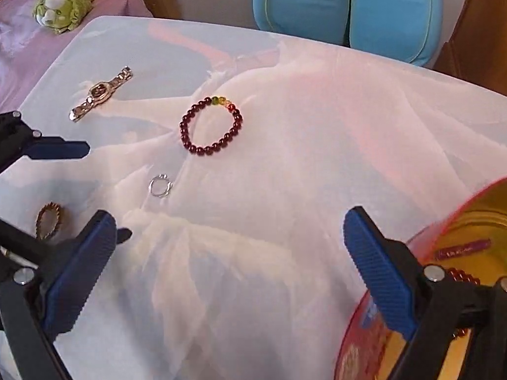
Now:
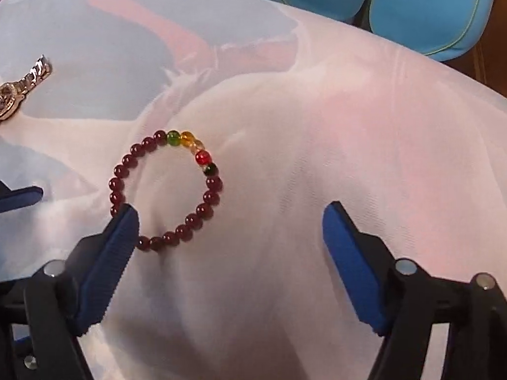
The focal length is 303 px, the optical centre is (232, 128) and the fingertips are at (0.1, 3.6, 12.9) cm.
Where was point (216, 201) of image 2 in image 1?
[240, 127]
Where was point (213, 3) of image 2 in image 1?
[231, 34]
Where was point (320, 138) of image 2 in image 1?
[294, 97]
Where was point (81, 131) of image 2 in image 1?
[158, 104]
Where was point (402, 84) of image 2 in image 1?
[343, 66]
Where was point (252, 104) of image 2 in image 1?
[256, 83]
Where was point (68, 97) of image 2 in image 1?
[146, 88]
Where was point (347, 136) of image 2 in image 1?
[309, 94]
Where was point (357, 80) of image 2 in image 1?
[315, 66]
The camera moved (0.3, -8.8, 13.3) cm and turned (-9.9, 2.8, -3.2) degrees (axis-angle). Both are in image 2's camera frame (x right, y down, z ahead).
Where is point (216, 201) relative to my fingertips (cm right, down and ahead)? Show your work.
In image 1: (240, 127)
Lens distortion: small
Corrected for the turn = (240, 127) rotated by (9.9, -2.8, 3.2) degrees = (227, 74)
Disparity in y = 74 − 201 = -127 px
Pixels from centre = 74 − 128 = -54 px
Depth = (focal length × move down − pixels from centre × move ahead) / disparity = (303 × (-8.8) − (-54) × 13.3) / (-127) = (-2666.4 − (-718.2)) / (-127) = -1948.2 / (-127) = 15.3 cm
Right of the camera = (x − centre x) × depth / focal length = (216 − 232) × 15.3 / 303 = -0.8 cm
Down from the camera = (y − centre y) × depth / focal length = (201 − 128) × 15.3 / 303 = 3.7 cm
From the fingertips = (right, down, depth) − fingertips = (-0.8, 3.7, 15.3) − (0.1, 3.6, 12.9) = (-0.9, 0.1, 2.4) cm
Would closing now pinch that exact spot? no
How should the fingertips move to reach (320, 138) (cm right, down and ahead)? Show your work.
In image 1: (294, 97)
Lens distortion: small
Corrected for the turn = (294, 97) rotated by (9.9, -2.8, 3.2) degrees = (284, 46)
Disparity in y = 46 − 138 = -92 px
Pixels from centre = 46 − 128 = -82 px
Depth = (focal length × move down − pixels from centre × move ahead) / disparity = (303 × (-8.8) − (-82) × 13.3) / (-92) = (-2666.4 − (-1090.6)) / (-92) = -1575.8 / (-92) = 17.1 cm
Right of the camera = (x − centre x) × depth / focal length = (320 − 232) × 17.1 / 303 = 5.0 cm
Down from the camera = (y − centre y) × depth / focal length = (138 − 128) × 17.1 / 303 = 0.6 cm
From the fingertips = (right, down, depth) − fingertips = (5.0, 0.6, 17.1) − (0.1, 3.6, 12.9) = (4.9, -3.0, 4.2) cm
Would closing now pinch that exact spot? no
